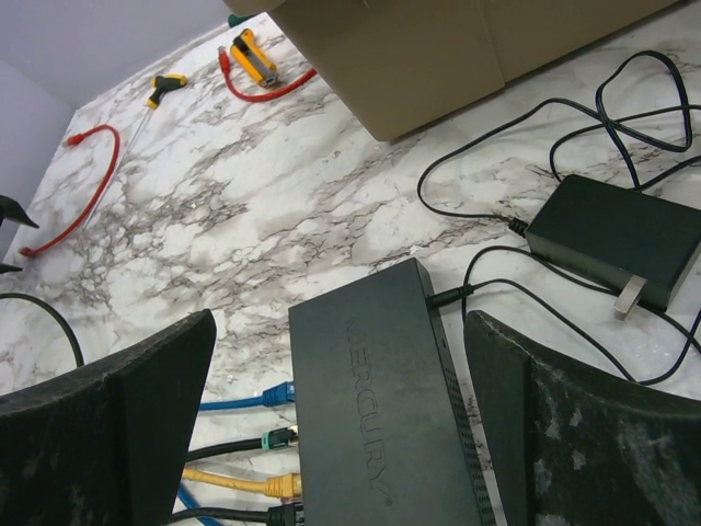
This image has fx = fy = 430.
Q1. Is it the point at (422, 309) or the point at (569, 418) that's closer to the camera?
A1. the point at (569, 418)

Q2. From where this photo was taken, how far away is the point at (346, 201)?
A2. 35.6 cm

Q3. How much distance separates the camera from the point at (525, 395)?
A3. 9.5 cm

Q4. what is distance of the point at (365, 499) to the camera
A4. 22.7 cm

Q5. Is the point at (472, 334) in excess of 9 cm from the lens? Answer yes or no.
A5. yes

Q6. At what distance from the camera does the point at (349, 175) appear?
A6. 36.7 cm

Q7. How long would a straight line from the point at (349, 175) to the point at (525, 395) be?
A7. 29.5 cm

